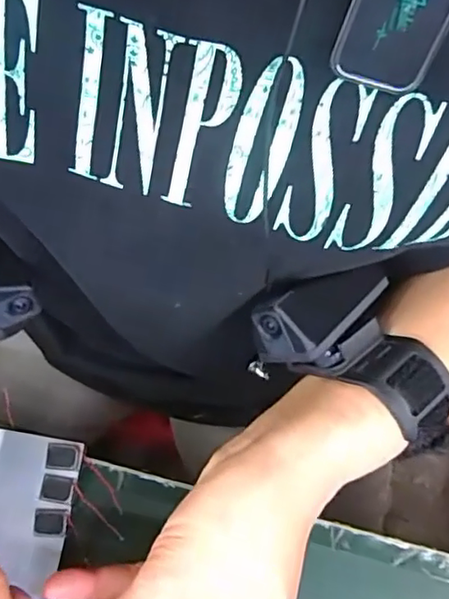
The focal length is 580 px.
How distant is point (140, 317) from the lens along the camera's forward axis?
0.279 m

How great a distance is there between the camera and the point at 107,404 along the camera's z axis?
0.534 meters

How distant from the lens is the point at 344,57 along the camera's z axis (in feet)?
0.565

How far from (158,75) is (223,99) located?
0.076 ft

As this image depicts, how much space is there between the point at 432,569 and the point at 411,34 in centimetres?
24.3

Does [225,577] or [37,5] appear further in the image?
[225,577]

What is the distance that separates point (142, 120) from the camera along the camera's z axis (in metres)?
0.207

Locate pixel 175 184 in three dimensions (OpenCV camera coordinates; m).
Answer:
(-0.019, -0.043, 0.221)

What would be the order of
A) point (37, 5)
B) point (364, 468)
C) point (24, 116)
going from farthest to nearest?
point (364, 468) > point (24, 116) > point (37, 5)

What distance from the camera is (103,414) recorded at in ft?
1.772

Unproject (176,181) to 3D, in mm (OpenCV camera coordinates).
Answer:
(-19, -44, 219)

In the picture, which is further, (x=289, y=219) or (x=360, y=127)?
(x=289, y=219)

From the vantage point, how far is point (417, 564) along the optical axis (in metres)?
0.292

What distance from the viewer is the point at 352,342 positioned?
0.267 meters

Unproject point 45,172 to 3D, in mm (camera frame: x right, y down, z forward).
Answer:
(-70, -49, 222)

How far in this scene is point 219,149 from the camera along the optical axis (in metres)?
0.209

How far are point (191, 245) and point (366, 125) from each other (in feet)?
0.266

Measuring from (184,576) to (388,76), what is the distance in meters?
0.176

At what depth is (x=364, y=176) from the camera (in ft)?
0.664

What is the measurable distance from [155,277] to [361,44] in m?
0.126

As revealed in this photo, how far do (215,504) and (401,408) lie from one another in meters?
0.088

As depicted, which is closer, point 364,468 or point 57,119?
point 57,119

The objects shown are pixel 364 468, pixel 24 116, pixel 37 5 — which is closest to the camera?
pixel 37 5
